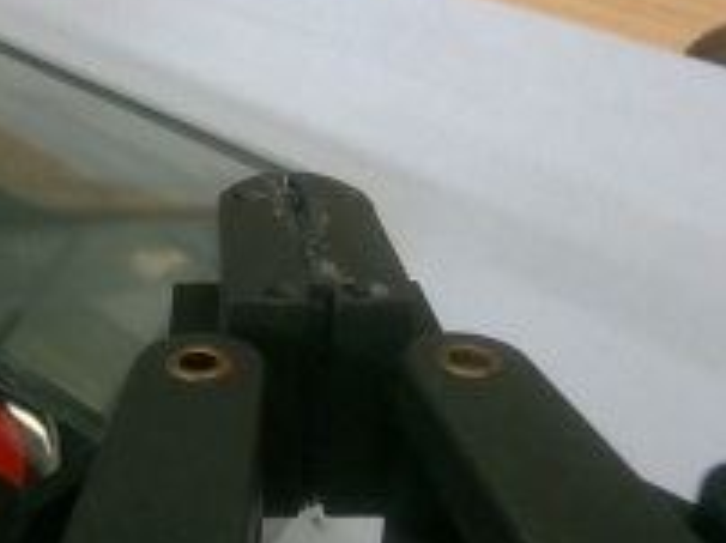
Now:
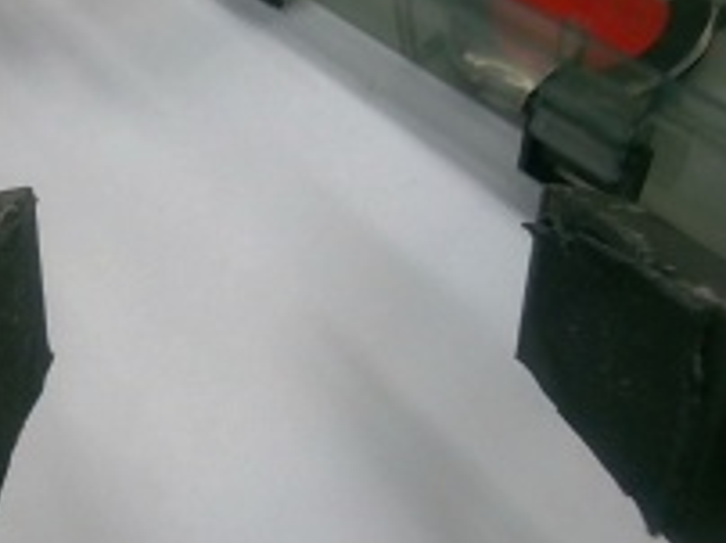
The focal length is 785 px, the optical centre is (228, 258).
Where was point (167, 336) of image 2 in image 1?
out of view
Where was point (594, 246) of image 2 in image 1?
on the gripper
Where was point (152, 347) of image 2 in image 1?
out of view
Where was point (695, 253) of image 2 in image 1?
on the gripper
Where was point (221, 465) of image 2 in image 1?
out of view
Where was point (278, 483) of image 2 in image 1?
out of view
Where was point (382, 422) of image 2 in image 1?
out of view
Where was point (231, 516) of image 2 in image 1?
out of view
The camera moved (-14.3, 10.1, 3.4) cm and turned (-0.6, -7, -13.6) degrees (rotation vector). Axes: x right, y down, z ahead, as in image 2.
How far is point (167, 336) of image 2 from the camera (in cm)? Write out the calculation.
Match in image 1: out of view, so can't triangulate
Estimated depth: about 18.6 cm
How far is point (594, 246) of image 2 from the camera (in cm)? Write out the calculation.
Match in image 1: it moves with the camera, so can't triangulate
Estimated depth: about 8.5 cm
